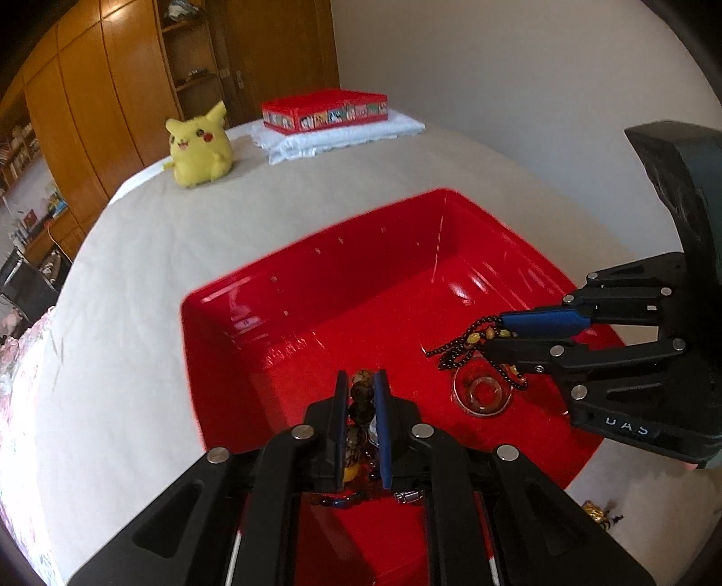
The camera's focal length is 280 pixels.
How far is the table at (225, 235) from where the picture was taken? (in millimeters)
322

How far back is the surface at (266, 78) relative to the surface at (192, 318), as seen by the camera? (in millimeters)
1456

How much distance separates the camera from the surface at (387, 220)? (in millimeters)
226

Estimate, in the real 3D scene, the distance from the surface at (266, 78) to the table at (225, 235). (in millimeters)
2322

